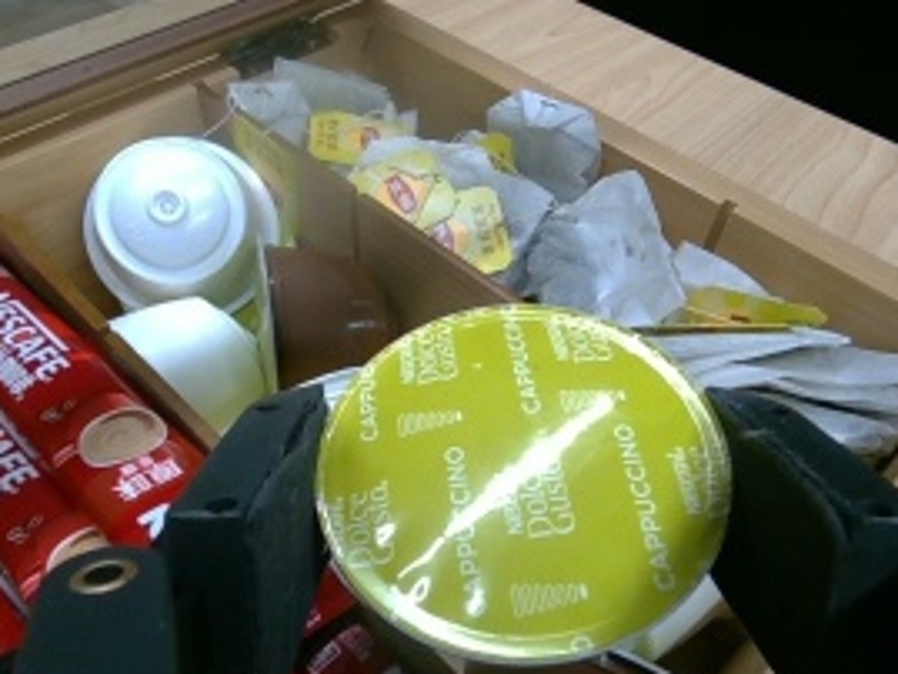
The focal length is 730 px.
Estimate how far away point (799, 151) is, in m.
0.340
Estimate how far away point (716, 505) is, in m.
0.078
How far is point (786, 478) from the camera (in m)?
0.074
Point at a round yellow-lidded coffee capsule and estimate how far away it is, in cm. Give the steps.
Location: (525, 462)
Edges: (318, 483), (729, 483)
Size in pixels = 729 - 318 = 411 px
Real size ≈ 4.6 cm
Depth = focal length × real size / size in pixels = 730 × 4.6 / 411 = 8.2 cm
